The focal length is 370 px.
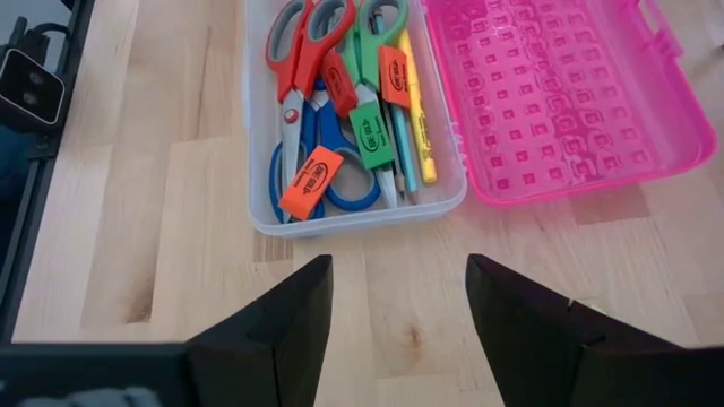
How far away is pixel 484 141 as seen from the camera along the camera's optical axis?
0.26 meters

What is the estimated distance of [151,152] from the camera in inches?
10.88

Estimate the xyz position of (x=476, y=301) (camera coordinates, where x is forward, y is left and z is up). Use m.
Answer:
(0.097, -0.030, -0.025)

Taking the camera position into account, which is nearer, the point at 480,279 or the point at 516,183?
the point at 480,279

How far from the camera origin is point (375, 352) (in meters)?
0.22

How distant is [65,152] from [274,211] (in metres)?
0.18

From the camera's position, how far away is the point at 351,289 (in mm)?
230

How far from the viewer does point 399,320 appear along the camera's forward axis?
222 millimetres

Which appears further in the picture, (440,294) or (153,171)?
(153,171)

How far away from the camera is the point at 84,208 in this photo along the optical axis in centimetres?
26.4

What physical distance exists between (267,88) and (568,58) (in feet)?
0.74

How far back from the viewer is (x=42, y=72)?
274 millimetres

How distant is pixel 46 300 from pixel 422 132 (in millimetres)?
276

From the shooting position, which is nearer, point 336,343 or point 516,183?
point 336,343

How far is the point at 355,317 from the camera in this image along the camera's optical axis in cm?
22.4

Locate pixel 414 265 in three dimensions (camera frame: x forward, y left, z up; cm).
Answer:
(23.3, -3.2, -3.7)

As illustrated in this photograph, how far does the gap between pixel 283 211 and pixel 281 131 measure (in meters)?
0.07
